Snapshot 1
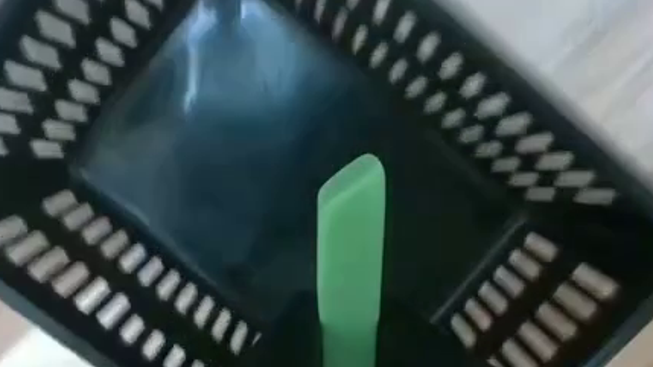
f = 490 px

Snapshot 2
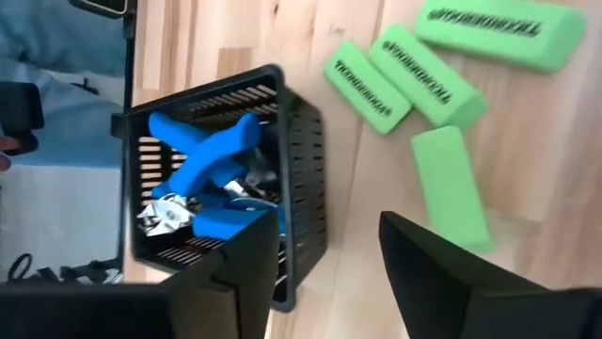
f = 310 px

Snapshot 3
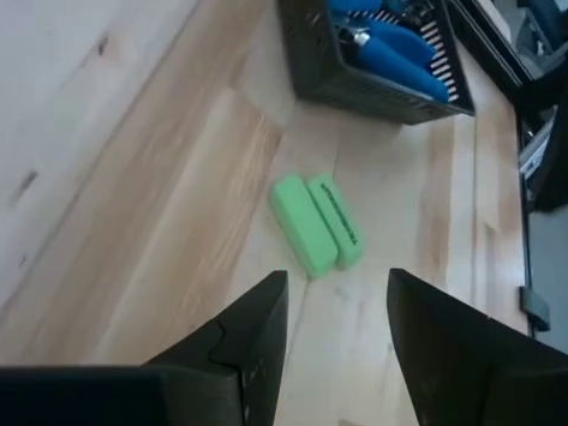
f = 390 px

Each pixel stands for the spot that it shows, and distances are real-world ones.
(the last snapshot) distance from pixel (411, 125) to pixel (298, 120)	11.9 centimetres
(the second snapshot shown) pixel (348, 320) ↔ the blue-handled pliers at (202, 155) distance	12.7 centimetres
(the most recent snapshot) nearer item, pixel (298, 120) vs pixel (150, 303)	pixel (150, 303)
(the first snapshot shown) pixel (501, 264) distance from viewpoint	16.5 centimetres
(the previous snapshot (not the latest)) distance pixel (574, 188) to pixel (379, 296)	10.2 centimetres
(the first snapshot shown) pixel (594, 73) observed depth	16.6 centimetres
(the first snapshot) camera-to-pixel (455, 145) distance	16.0 centimetres
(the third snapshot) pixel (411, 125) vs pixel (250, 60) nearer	pixel (250, 60)
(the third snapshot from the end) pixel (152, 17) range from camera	14.9 centimetres
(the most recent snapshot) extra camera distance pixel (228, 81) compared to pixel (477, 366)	16.8 centimetres
